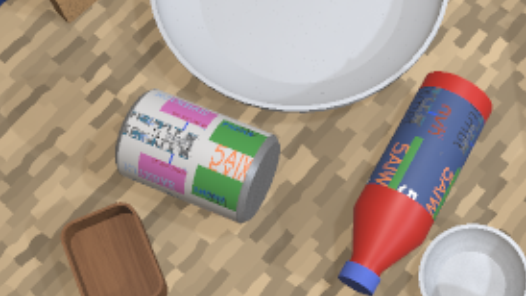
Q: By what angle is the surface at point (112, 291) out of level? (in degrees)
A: 0
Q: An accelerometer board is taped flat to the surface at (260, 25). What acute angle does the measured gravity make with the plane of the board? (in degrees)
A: 90
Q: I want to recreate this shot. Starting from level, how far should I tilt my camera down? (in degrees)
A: 67
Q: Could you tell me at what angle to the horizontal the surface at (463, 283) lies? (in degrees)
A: 0
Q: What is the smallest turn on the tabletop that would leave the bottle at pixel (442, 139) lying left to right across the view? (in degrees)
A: 60
